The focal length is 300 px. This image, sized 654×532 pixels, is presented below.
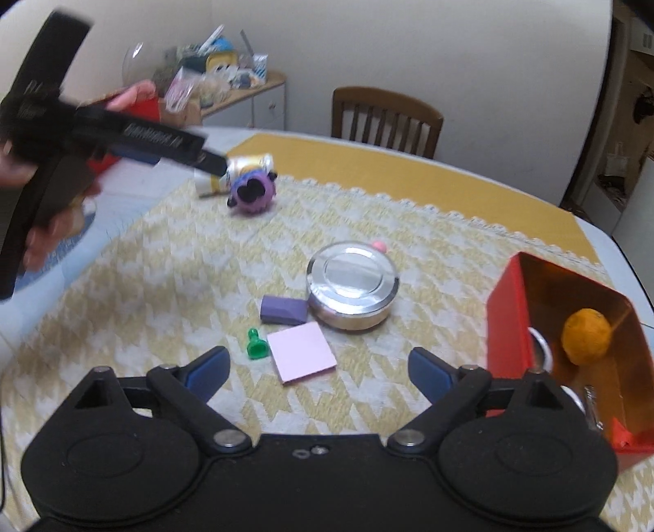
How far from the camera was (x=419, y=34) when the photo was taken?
80.0cm

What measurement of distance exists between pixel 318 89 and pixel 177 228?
3.351ft

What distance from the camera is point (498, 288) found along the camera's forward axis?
0.254 metres

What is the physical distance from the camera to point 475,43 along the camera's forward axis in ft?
2.468

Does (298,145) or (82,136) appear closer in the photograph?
(82,136)

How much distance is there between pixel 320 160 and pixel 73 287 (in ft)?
1.351

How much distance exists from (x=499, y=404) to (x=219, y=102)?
35.22 inches

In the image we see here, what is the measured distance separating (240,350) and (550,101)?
134.8 cm

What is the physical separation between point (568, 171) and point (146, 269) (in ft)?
4.899

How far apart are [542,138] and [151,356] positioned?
55.15 inches

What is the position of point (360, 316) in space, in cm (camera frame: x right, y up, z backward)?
(3.0, -2.8, -22.7)

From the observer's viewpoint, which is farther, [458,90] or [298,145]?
[458,90]

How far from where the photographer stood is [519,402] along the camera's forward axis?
65 millimetres

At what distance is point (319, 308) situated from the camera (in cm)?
23.7

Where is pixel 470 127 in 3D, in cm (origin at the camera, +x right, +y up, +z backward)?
(59.0, 60.4, -99.2)

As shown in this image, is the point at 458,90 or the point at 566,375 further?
the point at 458,90

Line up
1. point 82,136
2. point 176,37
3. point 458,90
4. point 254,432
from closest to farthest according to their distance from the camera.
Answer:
point 82,136
point 254,432
point 176,37
point 458,90

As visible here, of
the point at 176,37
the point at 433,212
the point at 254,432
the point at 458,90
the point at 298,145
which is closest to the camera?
the point at 254,432

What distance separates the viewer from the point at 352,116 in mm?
1086

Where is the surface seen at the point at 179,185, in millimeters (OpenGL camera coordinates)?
(-214, 142, -411)

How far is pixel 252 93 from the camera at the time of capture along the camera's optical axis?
83.1 centimetres

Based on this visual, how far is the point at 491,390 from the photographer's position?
79 millimetres

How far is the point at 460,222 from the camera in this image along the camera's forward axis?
37.7 centimetres
